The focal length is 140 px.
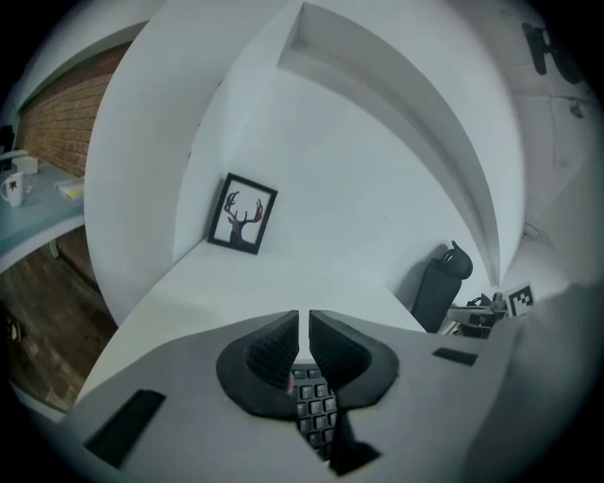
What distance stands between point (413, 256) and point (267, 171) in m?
0.750

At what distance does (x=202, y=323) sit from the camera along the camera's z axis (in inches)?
6.82

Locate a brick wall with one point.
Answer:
(66, 113)

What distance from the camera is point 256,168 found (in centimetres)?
37.2

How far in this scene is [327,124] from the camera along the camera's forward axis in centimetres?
35.3

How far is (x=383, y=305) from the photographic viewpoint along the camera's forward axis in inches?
17.99

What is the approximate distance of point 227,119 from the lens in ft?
0.740

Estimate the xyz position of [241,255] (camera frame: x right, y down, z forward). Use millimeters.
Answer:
(-173, 41, 385)

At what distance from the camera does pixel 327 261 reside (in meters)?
0.528

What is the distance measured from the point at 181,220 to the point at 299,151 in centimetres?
35.0

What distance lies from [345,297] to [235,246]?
36.7 centimetres

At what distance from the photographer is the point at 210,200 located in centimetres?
33.4

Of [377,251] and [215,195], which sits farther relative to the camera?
[377,251]

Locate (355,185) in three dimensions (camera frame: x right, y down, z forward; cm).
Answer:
(17.7, -18.4, 43.8)

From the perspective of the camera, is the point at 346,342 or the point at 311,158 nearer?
the point at 346,342

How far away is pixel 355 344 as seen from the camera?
0.060 m

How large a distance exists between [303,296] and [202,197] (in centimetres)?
34.2

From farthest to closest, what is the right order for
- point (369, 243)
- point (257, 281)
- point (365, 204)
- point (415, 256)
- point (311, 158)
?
point (415, 256)
point (369, 243)
point (365, 204)
point (311, 158)
point (257, 281)
